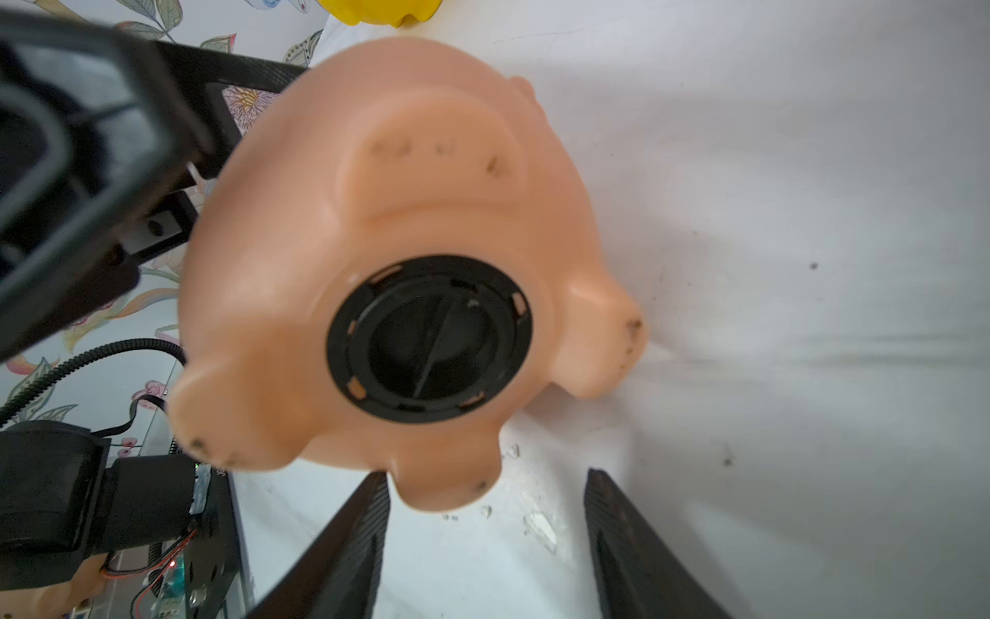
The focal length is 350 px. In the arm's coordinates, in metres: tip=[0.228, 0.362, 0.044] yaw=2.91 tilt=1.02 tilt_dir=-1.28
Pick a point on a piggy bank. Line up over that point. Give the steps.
Piggy bank: at (400, 287)
Where the gripper would land: (485, 494)
Gap right in the image ≈ 0.014 m, after correcting for the viewing angle (in raw pixels, the point is left of the landing spot)
Gap up in the image ≈ 0.039 m
Image right, in the arm's axes = (cos(yaw), sin(yaw)) = (cos(2.91), sin(2.91)) = (-0.973, 0.230)
Image up, in the arm's axes = (-sin(yaw), cos(yaw)) = (-0.230, -0.973)
Move = gap right · image right + gap up · image up = 0.014 · (-0.973, 0.230) + 0.039 · (-0.230, -0.973) = (-0.023, -0.035) m
Goal = tip + move = (0.228, 0.362) + (-0.023, -0.035) = (0.205, 0.327) m
Length of the move = √((-0.023)² + (-0.035)²) = 0.042 m
Lined up already (within 0.02 m)? 0.042 ≥ 0.02, so no
